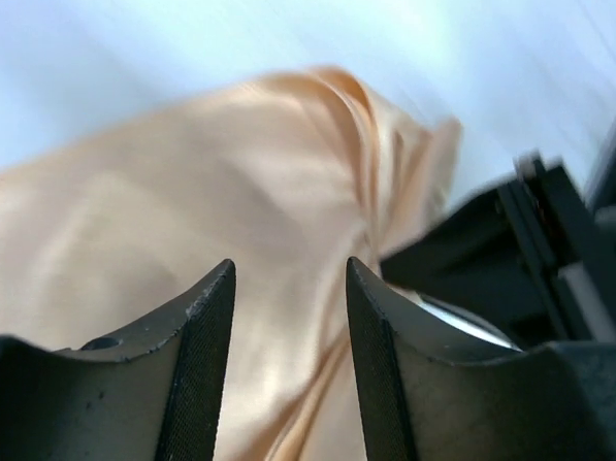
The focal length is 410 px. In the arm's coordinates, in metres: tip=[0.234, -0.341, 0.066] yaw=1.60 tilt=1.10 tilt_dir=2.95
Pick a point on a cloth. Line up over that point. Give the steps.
Cloth: at (287, 174)
Spot straight below the gripper: (239, 272)
Offset right in the picture ≈ 0.027 m
Offset up in the picture ≈ 0.053 m
Picture right, in the arm's axes = (cos(yaw), sin(yaw)) = (cos(1.60), sin(1.60)) = (-0.029, 1.000)
Picture up, in the arm's axes = (-sin(yaw), cos(yaw)) = (-1.000, -0.029)
Move = offset right * picture right + offset up * picture up = 0.027 * (-0.029, 1.000) + 0.053 * (-1.000, -0.029) = (-0.054, 0.025) m
Goal = tip + move = (0.234, -0.341) + (-0.054, 0.025) = (0.180, -0.316) m
Distance to move = sqrt((-0.054)^2 + 0.025^2) = 0.060 m
Lined up before the move (within 0.02 m)? 0.060 >= 0.02, so no
